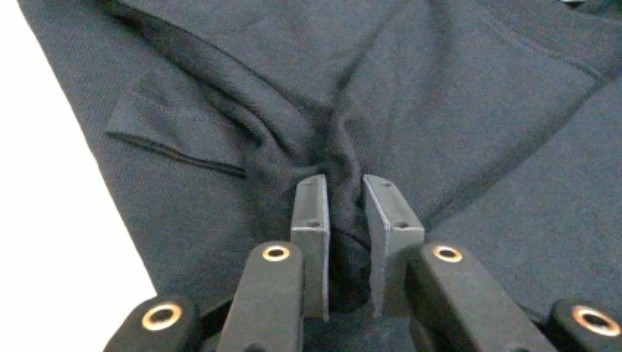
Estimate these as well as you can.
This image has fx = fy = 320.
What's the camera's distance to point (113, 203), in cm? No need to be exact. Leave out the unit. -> 10
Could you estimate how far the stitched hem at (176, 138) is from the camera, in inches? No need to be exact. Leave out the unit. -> 4
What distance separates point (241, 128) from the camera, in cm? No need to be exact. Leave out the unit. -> 13
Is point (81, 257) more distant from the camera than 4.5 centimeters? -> yes
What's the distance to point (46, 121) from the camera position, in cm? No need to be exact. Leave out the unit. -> 13
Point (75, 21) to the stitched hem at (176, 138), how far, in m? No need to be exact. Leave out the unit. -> 0.08
